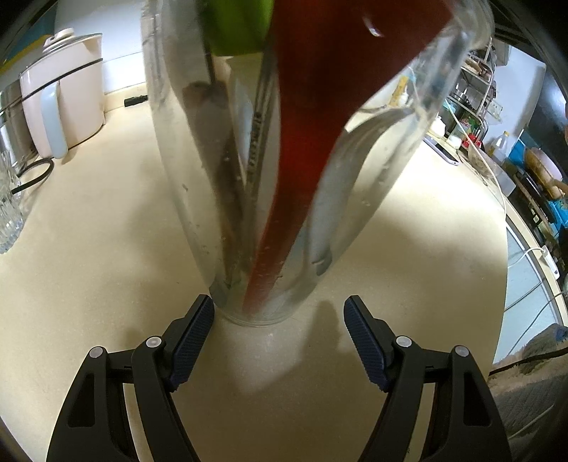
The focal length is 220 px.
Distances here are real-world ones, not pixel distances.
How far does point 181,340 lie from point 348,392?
103mm

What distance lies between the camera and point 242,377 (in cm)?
10.6

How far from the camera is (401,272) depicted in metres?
0.169

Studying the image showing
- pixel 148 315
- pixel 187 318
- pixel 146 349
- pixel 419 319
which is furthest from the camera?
pixel 419 319

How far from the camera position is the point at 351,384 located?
0.358 ft

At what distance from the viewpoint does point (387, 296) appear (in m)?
0.151

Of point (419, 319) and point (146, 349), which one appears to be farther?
point (419, 319)

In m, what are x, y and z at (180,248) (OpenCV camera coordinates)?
(-0.074, 0.008, 0.152)

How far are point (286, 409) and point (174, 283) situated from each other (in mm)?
108

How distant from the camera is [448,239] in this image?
20.7 centimetres

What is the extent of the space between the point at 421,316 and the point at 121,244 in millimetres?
252

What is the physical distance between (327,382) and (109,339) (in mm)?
140

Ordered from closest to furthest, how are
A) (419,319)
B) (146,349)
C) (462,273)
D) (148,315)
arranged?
(146,349) < (148,315) < (419,319) < (462,273)

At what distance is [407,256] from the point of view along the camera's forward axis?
181 millimetres

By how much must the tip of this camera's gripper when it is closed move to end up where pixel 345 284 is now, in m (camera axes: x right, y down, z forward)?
(0.049, 0.000, 0.024)

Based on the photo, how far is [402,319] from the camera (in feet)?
0.460

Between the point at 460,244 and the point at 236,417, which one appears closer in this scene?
the point at 236,417

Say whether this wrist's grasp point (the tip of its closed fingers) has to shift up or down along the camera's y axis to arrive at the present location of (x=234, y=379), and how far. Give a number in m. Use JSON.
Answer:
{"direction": "down", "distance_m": 0.046}

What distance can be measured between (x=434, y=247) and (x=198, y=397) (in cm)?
25.1

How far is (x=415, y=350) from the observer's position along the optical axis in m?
0.061

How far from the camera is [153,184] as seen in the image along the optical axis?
0.617 ft

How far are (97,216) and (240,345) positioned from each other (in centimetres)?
17.8

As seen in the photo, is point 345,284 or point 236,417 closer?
point 236,417

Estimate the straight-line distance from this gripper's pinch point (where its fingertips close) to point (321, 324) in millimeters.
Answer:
35

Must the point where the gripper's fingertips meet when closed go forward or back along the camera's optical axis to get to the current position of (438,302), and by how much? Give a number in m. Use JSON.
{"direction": "forward", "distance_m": 0.023}

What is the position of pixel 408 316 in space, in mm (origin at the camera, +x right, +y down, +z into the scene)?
(101, 62, 143)

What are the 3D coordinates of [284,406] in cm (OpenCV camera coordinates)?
(0.2, 9.6, 9.7)
